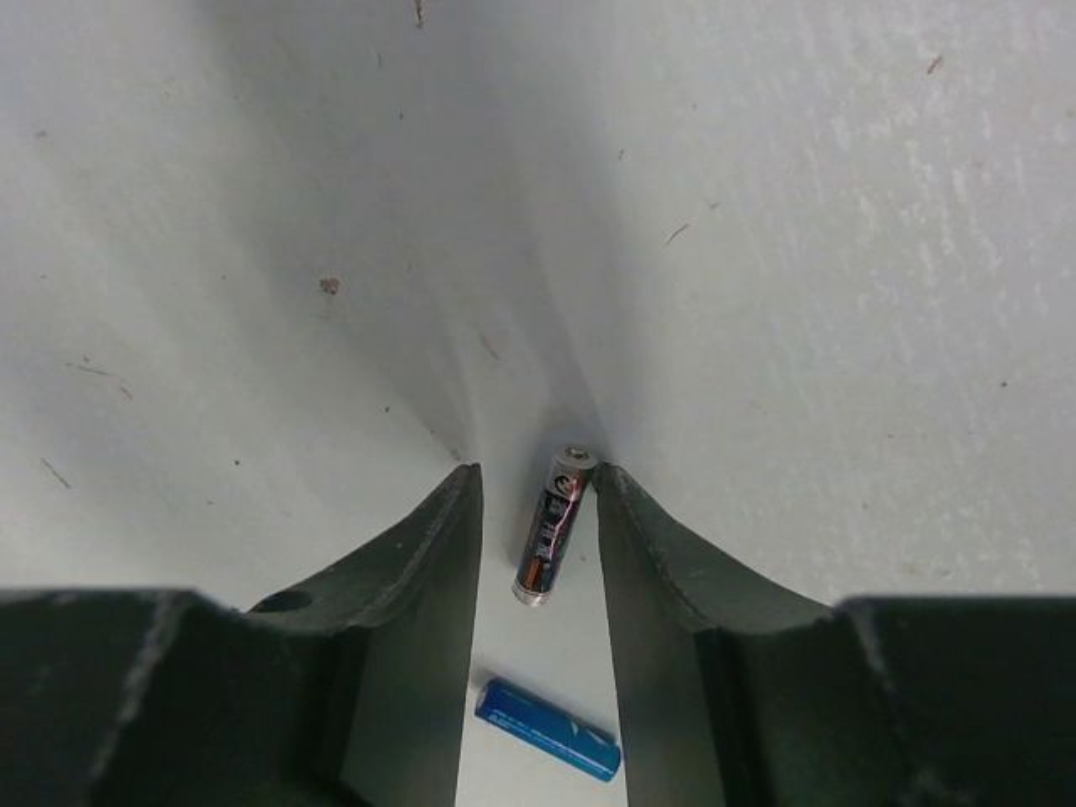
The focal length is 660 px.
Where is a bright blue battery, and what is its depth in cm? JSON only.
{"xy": [547, 730], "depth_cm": 18.5}
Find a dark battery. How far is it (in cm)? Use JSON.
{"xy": [553, 523], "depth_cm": 15.2}
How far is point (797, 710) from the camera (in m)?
0.039
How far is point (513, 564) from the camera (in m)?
0.167
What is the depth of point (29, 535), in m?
0.191
